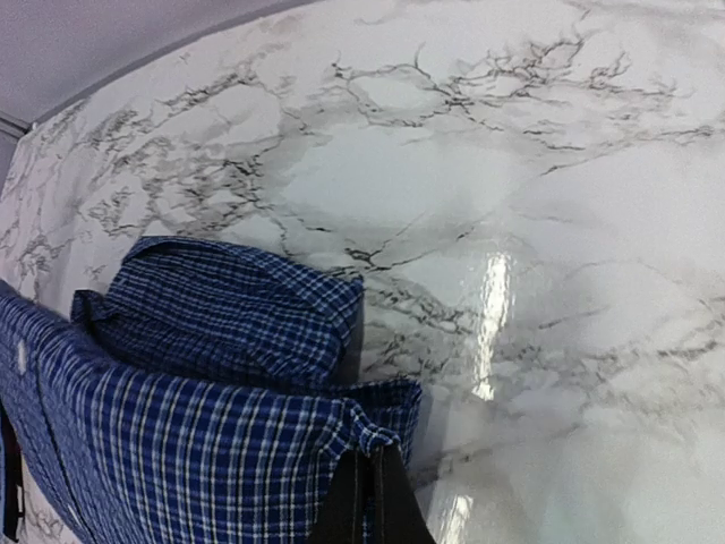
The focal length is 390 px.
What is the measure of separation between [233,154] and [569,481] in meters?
0.254

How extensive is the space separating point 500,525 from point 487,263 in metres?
0.116

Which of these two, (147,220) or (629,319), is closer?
(629,319)

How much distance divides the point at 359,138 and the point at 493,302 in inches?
4.26

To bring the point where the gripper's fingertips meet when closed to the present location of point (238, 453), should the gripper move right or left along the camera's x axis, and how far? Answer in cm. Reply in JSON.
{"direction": "left", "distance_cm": 3.5}

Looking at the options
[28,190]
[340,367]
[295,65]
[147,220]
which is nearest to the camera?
[340,367]

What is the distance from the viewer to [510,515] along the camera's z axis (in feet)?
0.441

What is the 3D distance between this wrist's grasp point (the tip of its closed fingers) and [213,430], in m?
0.045

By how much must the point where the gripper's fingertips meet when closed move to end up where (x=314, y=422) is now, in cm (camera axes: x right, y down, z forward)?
(-1.2, -0.9, 1.1)

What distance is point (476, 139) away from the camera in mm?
174

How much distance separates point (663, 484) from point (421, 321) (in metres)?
0.134

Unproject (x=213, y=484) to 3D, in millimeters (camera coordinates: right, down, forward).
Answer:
(-42, 65, 101)

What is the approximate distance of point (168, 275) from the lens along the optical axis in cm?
22.2

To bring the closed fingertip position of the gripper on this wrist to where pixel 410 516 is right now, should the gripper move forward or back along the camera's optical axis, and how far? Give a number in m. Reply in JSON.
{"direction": "back", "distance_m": 0.030}

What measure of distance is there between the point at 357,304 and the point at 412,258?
3.3cm

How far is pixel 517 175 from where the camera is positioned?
0.537 ft

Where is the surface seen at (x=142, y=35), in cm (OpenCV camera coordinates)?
(-21.5, -23.8, 30.8)

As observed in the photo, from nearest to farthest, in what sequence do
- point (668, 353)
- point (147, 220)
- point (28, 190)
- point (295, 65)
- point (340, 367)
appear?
point (668, 353) → point (340, 367) → point (295, 65) → point (147, 220) → point (28, 190)

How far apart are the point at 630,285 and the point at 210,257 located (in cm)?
21.5

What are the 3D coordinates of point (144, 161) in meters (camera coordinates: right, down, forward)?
(-0.169, -0.087, 0.277)

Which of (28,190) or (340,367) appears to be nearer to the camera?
(340,367)

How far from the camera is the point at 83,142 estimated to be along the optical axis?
344 millimetres

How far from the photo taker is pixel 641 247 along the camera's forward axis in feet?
0.444

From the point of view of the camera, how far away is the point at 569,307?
144mm

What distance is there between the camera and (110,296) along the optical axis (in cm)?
23.6

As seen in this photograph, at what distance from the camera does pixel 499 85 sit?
17.5 cm

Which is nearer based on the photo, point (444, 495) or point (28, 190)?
point (444, 495)
